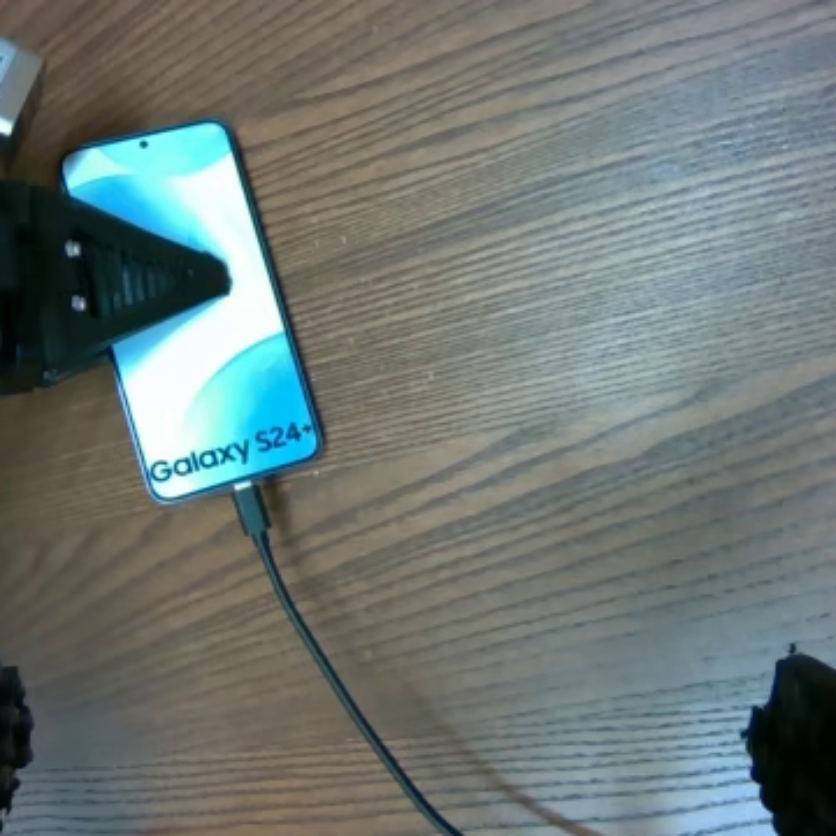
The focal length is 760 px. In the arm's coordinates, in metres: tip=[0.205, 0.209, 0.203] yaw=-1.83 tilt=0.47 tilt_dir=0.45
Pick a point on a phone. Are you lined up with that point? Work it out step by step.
Phone: pixel (212, 382)
Spot straight below the gripper: (579, 464)
Offset right in the image: about -0.153 m
Offset up in the image: about 0.031 m
Image right, in the arm's axes = (cos(yaw), sin(yaw)) = (cos(-1.83), sin(-1.83)) = (-0.256, -0.967)
Image up, in the arm's axes = (-sin(yaw), cos(yaw)) = (0.967, -0.256)
Move = offset right * image right + offset up * image up = -0.153 * (-0.256, -0.967) + 0.031 * (0.967, -0.256) = (0.069, 0.140) m
Goal = tip + move = (0.205, 0.209) + (0.069, 0.140) = (0.274, 0.349) m
Distance to move = sqrt(0.069^2 + 0.140^2) = 0.156 m
Lined up (within 0.02 m)? 0.156 >= 0.02, so no
